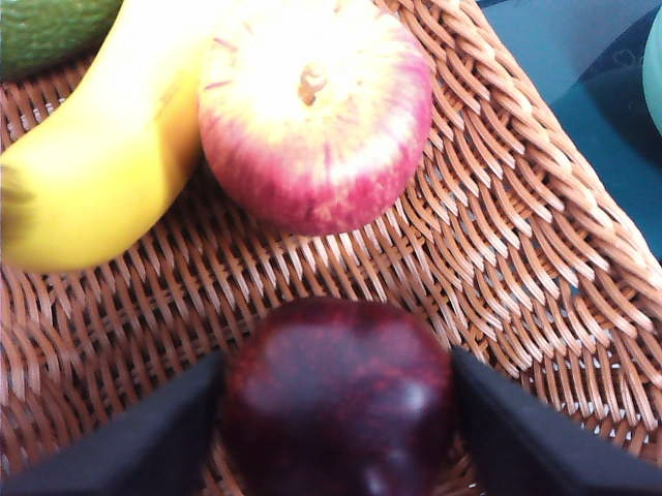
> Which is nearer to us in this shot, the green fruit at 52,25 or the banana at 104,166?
banana
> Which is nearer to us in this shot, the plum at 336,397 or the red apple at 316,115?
plum
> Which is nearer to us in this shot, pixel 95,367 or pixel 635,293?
pixel 635,293
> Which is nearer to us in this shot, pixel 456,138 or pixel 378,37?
pixel 378,37
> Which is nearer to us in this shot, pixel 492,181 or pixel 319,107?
pixel 319,107
